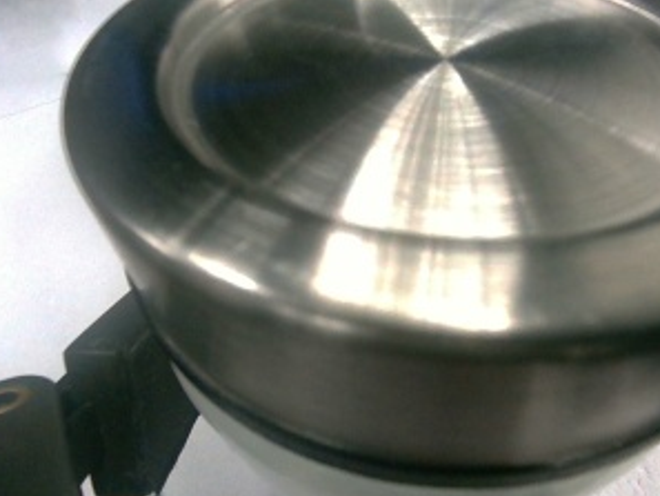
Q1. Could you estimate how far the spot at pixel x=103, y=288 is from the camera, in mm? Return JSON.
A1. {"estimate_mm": 167}

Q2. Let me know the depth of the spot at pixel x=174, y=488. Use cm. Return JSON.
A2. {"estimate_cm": 12.6}

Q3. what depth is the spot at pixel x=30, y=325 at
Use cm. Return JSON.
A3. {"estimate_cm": 16.1}

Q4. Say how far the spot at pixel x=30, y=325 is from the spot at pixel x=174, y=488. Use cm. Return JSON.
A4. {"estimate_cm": 7.5}

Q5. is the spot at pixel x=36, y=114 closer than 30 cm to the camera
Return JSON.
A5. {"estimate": true}

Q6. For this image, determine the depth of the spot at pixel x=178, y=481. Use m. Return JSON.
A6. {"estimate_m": 0.127}

